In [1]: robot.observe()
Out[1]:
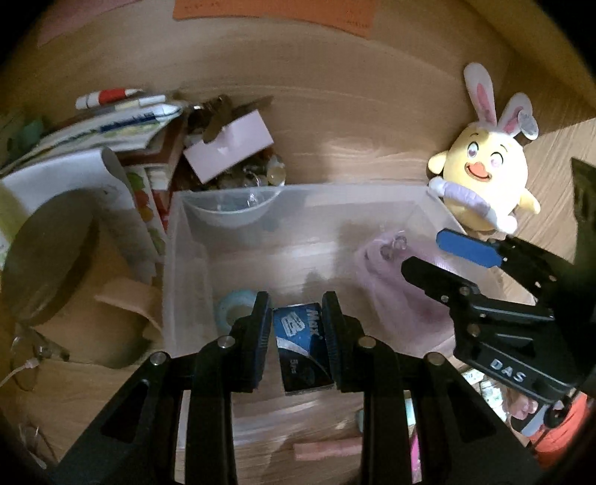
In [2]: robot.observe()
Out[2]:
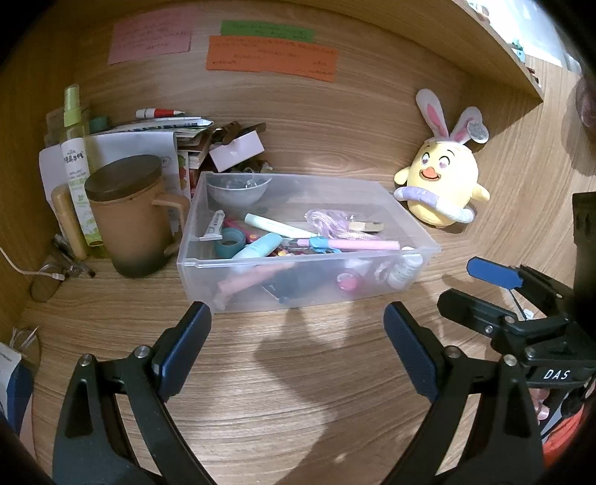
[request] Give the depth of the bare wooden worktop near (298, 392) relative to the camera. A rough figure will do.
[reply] about 16 centimetres
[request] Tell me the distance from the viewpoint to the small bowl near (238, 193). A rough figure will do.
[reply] about 29 centimetres
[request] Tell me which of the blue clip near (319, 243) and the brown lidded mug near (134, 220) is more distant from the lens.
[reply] the blue clip
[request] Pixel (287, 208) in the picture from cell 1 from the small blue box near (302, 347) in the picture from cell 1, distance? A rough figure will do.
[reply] about 12 centimetres
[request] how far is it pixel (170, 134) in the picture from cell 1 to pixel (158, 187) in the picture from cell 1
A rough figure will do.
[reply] about 4 centimetres
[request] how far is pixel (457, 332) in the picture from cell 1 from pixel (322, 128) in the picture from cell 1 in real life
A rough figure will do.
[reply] about 26 centimetres
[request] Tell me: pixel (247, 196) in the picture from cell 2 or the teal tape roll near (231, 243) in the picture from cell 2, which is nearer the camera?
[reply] the teal tape roll near (231, 243) in the picture from cell 2
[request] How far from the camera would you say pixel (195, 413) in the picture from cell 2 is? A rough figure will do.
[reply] about 13 centimetres
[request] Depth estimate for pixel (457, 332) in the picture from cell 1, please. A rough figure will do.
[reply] about 8 centimetres
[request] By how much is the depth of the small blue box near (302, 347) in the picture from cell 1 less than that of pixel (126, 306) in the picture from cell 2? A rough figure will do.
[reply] 8 centimetres
